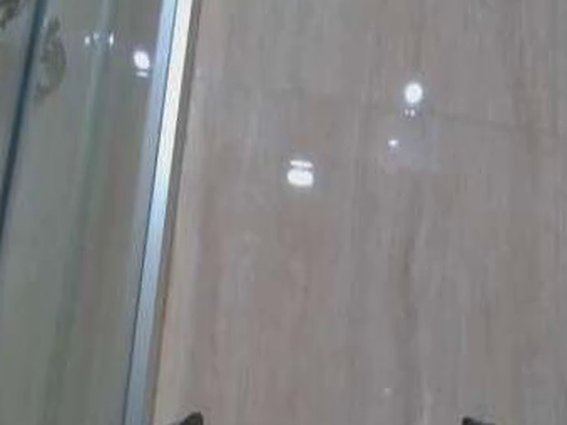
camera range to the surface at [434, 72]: 24.5 in
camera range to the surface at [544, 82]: 24.3 in
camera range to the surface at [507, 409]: 21.5 in
